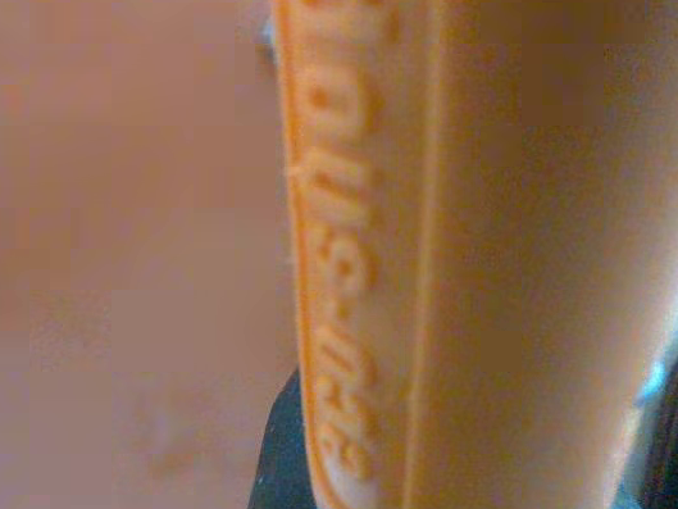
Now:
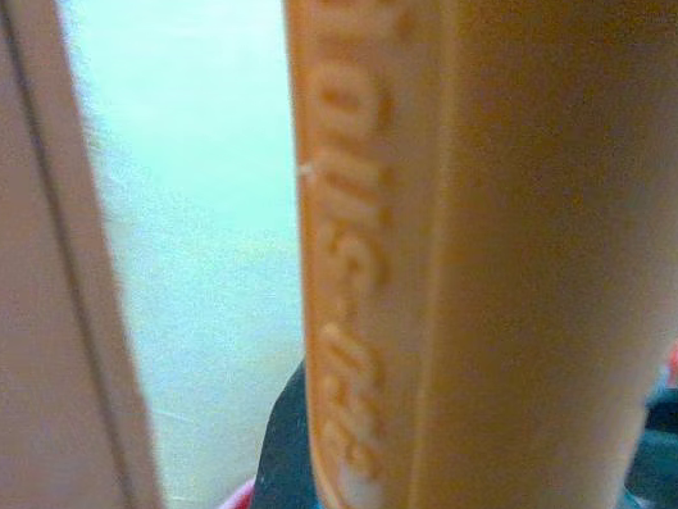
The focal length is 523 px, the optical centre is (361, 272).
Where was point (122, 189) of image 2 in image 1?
hidden
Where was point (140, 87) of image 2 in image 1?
hidden
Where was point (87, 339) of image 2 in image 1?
hidden
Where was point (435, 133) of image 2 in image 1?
moved
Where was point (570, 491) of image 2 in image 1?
moved
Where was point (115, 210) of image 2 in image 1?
hidden
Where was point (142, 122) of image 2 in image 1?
hidden
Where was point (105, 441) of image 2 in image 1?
hidden
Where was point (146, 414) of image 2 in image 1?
hidden
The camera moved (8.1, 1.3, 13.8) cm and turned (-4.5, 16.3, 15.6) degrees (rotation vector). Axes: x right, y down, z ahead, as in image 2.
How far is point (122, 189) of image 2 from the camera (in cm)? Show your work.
Same point in image 1: hidden, so can't triangulate
Estimated depth ≈ 41.4 cm
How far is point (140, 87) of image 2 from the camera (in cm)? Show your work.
Same point in image 1: hidden, so can't triangulate
Estimated depth ≈ 38.9 cm
